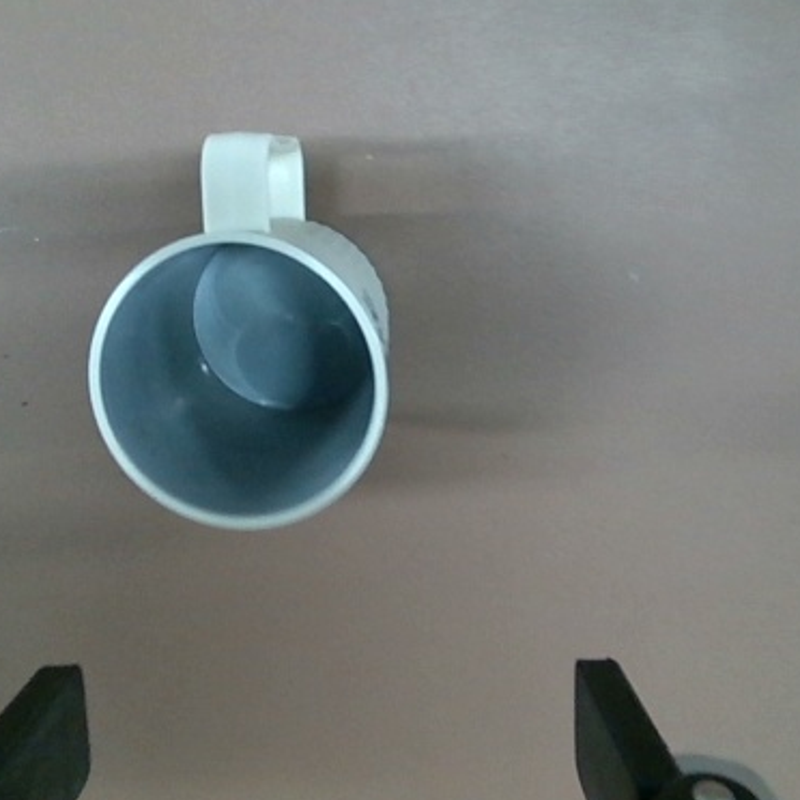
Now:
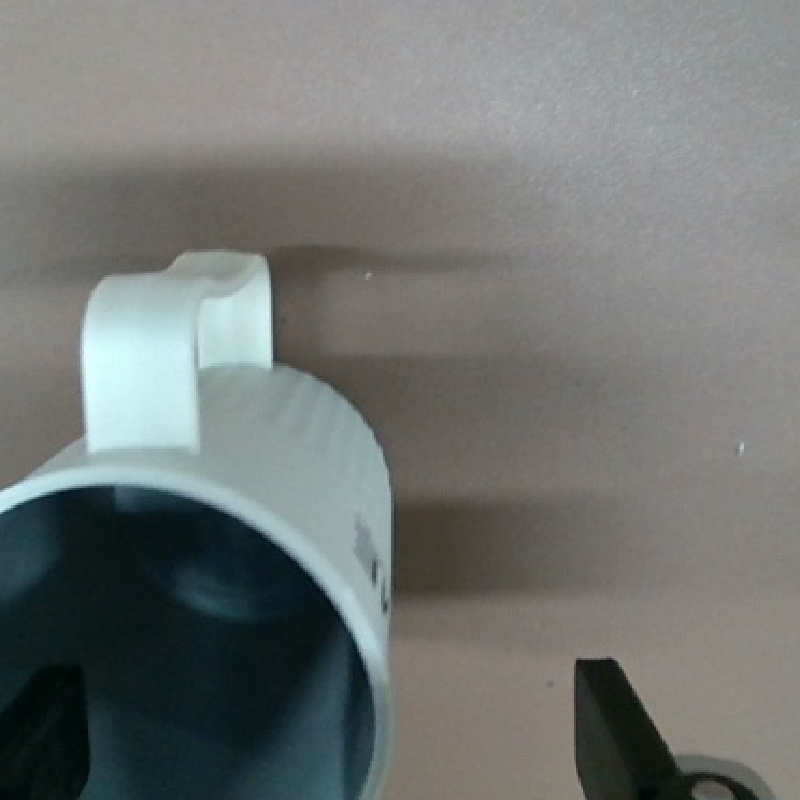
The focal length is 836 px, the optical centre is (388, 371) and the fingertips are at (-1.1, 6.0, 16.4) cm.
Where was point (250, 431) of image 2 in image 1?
[297, 233]
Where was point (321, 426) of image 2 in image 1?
[341, 244]
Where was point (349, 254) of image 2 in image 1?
[355, 143]
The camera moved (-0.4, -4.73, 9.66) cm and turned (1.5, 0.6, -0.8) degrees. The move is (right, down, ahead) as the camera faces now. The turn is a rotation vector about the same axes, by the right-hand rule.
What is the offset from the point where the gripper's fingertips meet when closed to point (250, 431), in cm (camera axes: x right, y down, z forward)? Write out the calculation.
In image 1: (297, 233)
Lens distortion: small
Corrected for the turn = (297, 233) rotated by (-1.5, -0.6, 0.8) degrees = (290, 254)
Shift in y = 254 - 431 = -177 px
Pixels from centre = 254 - 371 = -117 px
Depth = (focal length * move down - pixels from centre * move ahead) / shift = (836 * (-4.73) - (-117) * 9.66) / (-177) = (-3954.28 - (-1130.22)) / (-177) = -2824.06 / (-177) = 16.0 cm
Right of the camera = (x - centre x) * depth / focal length = (250 - 388) * 16.0 / 836 = -2.6 cm
Down from the camera = (y - centre y) * depth / focal length = (431 - 371) * 16.0 / 836 = 1.1 cm
Offset = (right, down, depth) - fingertips = (-2.6, 1.1, 16.0) - (-1.1, 6.0, 16.4) = (-1.5, -4.9, -0.4) cm
Between the fingers? no
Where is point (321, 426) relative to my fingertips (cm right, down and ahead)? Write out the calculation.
In image 1: (341, 244)
Lens distortion: small
Corrected for the turn = (341, 244) rotated by (-1.5, -0.6, 0.8) degrees = (334, 266)
Shift in y = 266 - 426 = -160 px
Pixels from centre = 266 - 371 = -105 px
Depth = (focal length * move down - pixels from centre * move ahead) / shift = (836 * (-4.73) - (-105) * 9.66) / (-160) = (-3954.28 - (-1014.3)) / (-160) = -2939.98 / (-160) = 18.4 cm
Right of the camera = (x - centre x) * depth / focal length = (321 - 388) * 18.4 / 836 = -1.5 cm
Down from the camera = (y - centre y) * depth / focal length = (426 - 371) * 18.4 / 836 = 1.2 cm
Offset = (right, down, depth) - fingertips = (-1.5, 1.2, 18.4) - (-1.1, 6.0, 16.4) = (-0.4, -4.8, 2.0) cm
Between the fingers? no
